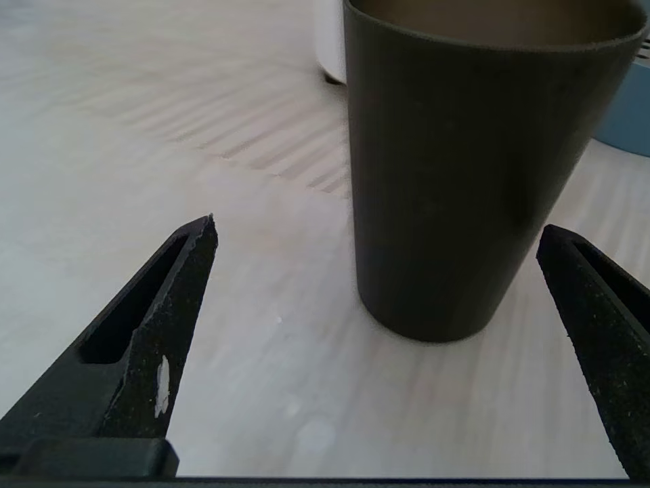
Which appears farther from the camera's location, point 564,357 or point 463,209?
point 564,357

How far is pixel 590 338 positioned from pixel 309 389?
0.113m

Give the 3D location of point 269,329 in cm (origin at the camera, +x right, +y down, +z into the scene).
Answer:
(-2.5, 4.0, 20.6)

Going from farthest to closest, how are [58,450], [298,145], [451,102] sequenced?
[298,145] > [451,102] > [58,450]

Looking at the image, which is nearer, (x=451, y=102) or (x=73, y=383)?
(x=73, y=383)

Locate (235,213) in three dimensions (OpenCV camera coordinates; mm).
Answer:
(-53, -18, 267)

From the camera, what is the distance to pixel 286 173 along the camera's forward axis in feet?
0.981

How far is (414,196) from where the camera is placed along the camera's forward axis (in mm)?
142

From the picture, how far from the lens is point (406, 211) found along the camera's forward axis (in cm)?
14.8

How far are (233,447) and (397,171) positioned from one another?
0.119 metres

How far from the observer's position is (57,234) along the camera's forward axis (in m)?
0.259

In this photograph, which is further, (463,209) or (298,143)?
(298,143)

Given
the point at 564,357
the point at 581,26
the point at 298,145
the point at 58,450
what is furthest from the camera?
the point at 298,145

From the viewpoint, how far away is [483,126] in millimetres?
115

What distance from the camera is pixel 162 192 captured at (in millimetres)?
287

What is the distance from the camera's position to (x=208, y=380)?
0.615 ft

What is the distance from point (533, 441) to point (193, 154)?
0.273 meters

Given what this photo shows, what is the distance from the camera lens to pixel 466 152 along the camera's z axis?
4.81 inches

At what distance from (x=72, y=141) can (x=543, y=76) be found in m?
0.344

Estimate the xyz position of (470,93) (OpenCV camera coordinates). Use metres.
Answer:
(0.037, -0.038, 0.109)

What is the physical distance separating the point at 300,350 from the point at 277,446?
0.043 meters

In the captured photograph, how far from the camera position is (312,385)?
18.5 cm

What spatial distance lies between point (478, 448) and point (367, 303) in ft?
0.248
